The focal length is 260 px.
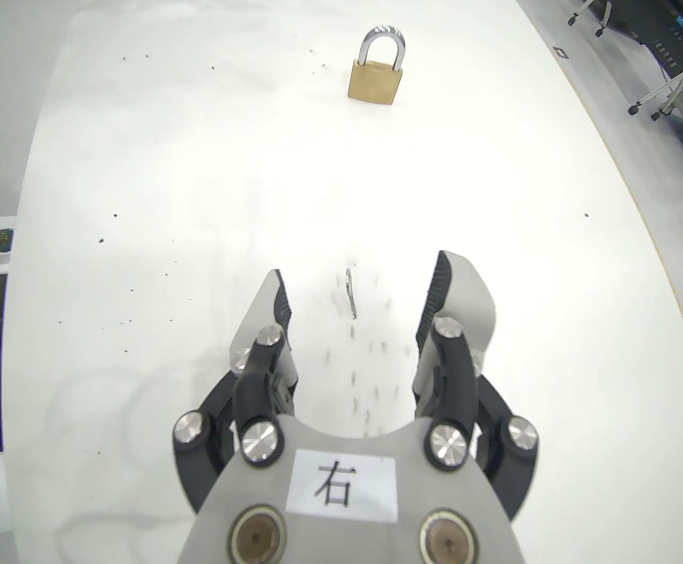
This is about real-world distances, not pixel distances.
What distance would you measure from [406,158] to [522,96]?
190mm

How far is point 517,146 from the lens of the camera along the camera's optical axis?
25.3 centimetres

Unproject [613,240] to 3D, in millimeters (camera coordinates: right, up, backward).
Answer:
(270, 27, -236)

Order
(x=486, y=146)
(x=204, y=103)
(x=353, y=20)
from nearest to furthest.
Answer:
(x=204, y=103) → (x=486, y=146) → (x=353, y=20)

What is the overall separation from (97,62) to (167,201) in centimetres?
18.6

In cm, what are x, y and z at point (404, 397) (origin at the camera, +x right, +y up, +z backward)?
(4.2, -8.3, -16.3)

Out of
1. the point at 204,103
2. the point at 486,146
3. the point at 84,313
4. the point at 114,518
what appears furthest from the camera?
the point at 486,146

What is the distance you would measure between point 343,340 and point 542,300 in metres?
0.165

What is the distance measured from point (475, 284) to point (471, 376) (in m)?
0.036

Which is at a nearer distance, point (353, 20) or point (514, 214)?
point (514, 214)

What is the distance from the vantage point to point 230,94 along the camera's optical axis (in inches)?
8.79

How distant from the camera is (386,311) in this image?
0.587 feet

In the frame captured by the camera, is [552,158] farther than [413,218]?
Yes

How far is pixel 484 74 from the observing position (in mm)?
282

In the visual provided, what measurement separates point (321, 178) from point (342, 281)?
0.087m

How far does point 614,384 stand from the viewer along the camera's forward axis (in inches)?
7.35

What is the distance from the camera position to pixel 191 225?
7.15 inches

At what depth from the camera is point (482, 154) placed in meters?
0.241

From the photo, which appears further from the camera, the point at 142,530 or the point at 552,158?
the point at 552,158

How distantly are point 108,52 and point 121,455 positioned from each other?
348 mm

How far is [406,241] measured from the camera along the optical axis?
199 mm

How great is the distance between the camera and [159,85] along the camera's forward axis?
0.218 metres

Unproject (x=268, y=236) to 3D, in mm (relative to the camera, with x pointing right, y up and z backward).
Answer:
(-52, 23, -186)
